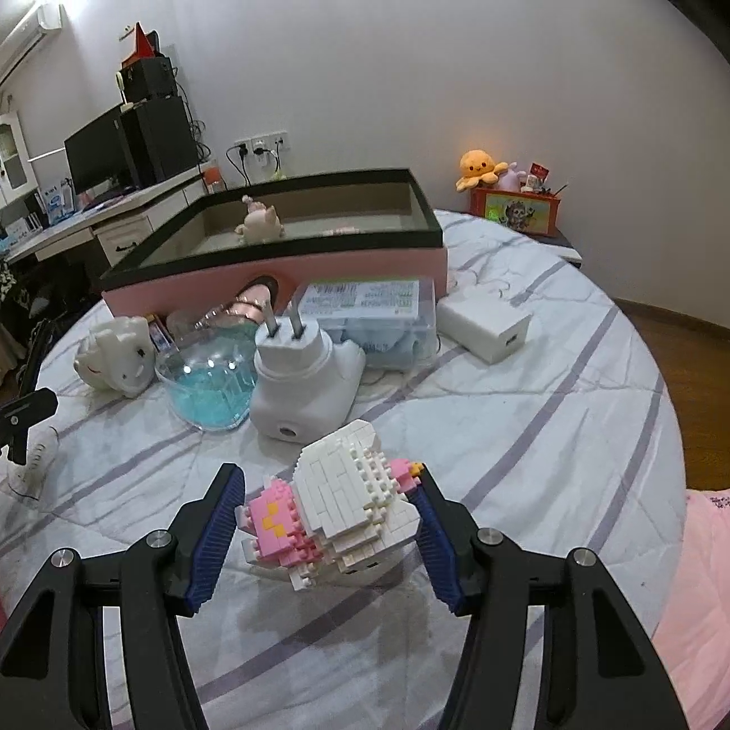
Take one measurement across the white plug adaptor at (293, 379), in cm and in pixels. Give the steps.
Physical size ≈ 5.1 cm
Endpoints: (258, 377), (358, 385)
Size in pixels = sqrt((358 - 258)^2 + (385 - 377)^2) = 100 px
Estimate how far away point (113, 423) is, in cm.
19.9
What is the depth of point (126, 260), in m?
0.281
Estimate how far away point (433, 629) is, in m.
0.097
